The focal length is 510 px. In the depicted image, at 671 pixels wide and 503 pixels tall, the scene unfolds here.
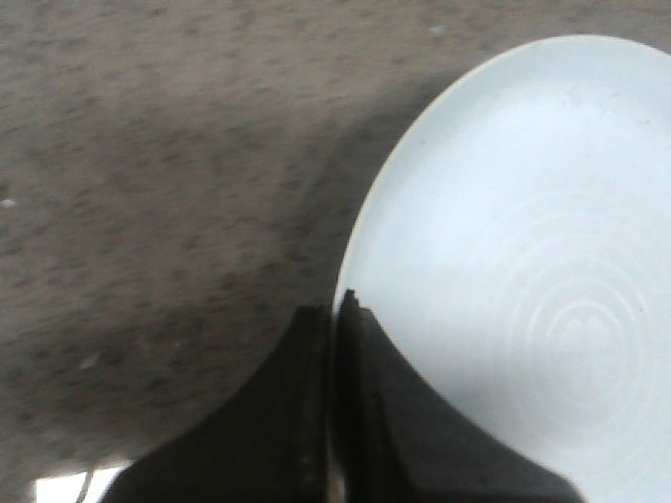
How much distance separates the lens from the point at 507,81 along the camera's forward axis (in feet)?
0.559

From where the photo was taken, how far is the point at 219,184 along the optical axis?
167 mm

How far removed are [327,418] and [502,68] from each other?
123 mm

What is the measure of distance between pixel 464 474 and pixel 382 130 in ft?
0.471

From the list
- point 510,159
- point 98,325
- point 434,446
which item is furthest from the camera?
point 510,159

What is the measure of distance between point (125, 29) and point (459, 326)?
14.4 cm

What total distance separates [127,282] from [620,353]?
162 millimetres

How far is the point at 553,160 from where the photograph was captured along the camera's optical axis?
0.177m

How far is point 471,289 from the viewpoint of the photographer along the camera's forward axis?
16.4cm

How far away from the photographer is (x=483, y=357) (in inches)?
6.36

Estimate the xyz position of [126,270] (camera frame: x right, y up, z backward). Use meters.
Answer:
(-0.063, -0.013, -0.156)

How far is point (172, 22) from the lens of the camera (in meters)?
0.174

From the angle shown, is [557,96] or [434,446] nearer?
[434,446]

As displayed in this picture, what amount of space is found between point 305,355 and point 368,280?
2.32 inches

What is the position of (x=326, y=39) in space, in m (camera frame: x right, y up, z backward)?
(-0.004, 0.068, -0.186)

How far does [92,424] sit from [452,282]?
0.372 ft

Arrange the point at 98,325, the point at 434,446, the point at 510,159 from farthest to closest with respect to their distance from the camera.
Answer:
the point at 510,159
the point at 98,325
the point at 434,446

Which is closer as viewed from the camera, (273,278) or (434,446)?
(434,446)

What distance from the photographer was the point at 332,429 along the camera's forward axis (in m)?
0.112

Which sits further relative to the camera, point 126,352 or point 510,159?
point 510,159

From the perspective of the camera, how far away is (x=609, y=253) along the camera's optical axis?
0.178 meters

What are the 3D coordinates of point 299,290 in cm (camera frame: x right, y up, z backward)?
(-1.2, -2.1, -17.1)

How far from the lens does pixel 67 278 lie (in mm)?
153
